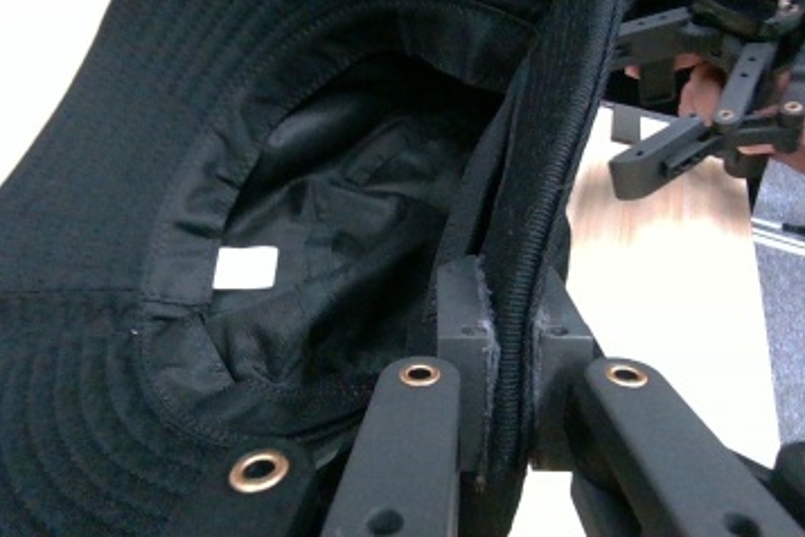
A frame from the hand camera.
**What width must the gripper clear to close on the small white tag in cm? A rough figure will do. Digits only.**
3

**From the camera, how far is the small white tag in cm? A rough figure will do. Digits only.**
25

